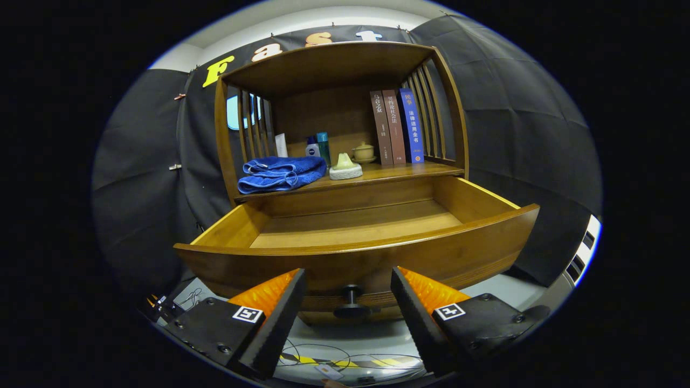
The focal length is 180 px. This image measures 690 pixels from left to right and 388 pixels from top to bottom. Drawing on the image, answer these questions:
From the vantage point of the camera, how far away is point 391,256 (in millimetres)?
144

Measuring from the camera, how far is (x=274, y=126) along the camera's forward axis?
61.3 cm

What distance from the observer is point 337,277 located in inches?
5.98

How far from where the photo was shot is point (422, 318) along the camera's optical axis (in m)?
0.064

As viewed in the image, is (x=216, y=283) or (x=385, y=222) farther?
(x=385, y=222)

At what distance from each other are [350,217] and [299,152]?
39.7 cm

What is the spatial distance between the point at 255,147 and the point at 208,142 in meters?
0.857

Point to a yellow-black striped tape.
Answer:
(301,360)

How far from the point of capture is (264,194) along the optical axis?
13.79 inches

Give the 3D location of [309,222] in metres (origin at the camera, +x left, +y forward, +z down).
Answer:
(0.101, 0.448, 0.063)

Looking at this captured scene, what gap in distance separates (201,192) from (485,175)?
1.835 meters

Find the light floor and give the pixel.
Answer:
[372, 344]

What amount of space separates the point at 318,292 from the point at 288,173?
280 millimetres

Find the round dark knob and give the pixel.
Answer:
[351,302]

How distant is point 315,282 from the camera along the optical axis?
15.5 centimetres

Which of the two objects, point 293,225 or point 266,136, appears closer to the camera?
point 293,225

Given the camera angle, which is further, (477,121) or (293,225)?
(477,121)

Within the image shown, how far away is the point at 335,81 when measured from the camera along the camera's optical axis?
1.622 ft

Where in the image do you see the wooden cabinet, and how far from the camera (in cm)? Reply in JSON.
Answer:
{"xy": [339, 70], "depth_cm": 40.1}

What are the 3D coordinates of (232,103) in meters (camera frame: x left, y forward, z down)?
(0.794, 0.819, -0.770)

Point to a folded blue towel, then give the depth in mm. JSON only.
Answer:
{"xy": [280, 173], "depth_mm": 363}

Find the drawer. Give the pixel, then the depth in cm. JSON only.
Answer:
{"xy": [356, 237], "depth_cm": 35.1}

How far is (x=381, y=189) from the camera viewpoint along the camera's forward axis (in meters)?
0.459
